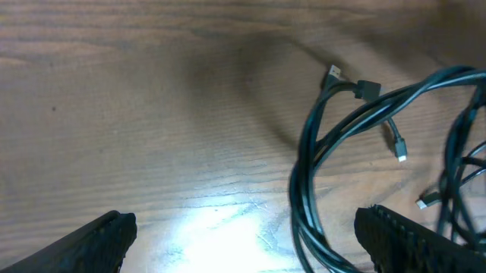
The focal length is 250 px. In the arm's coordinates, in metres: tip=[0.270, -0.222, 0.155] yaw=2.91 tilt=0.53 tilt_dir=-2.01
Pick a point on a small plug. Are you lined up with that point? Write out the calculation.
Small plug: at (400, 147)
Going straight down, the gripper lands at: (224, 177)
Error right in the picture ≈ 0.193 m
Error up in the picture ≈ 0.034 m
Picture right, in the arm's axes = (cos(yaw), sin(yaw)) = (cos(2.91), sin(2.91)) = (-0.973, 0.230)
Picture up, in the arm's axes = (-sin(yaw), cos(yaw)) = (-0.230, -0.973)
Move = error right * picture right + error up * picture up = 0.193 * (-0.973, 0.230) + 0.034 * (-0.230, -0.973) = (-0.196, 0.011) m
Target = tip + move = (0.270, -0.222) + (-0.196, 0.011) = (0.074, -0.211) m
Length of the move = sqrt((-0.196)^2 + 0.011^2) = 0.196 m
Lined up (within 0.02 m)? 0.196 >= 0.02, so no
